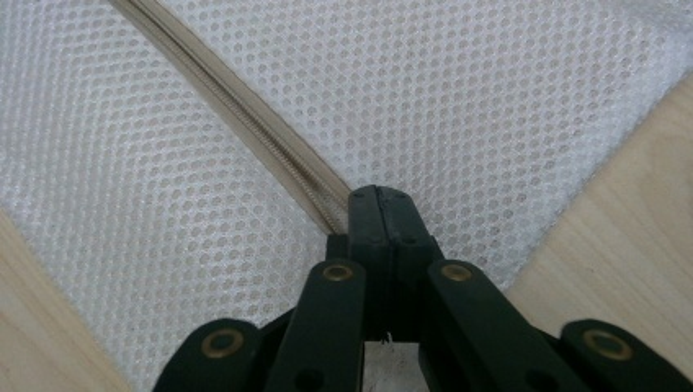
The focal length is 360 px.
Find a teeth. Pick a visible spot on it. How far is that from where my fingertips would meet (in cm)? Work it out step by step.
Where the fingertips would meet: at (374, 216), depth ≈ 11.2 cm
Teeth: at (270, 147), depth ≈ 10.8 cm
Forward = object depth − fingertip depth = 10.8 − 11.2 = -0.4 cm
Right of the fingertips ≈ -3.2 cm
Down from the fingertips ≈ -2.1 cm
Straight-line distance = √(forward² + right² + down²) = √((-0.4)² + (-3.2)² + (-2.1)²) = 3.8 cm
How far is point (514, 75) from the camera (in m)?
0.117
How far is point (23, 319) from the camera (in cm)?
11.7
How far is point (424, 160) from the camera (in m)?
0.104
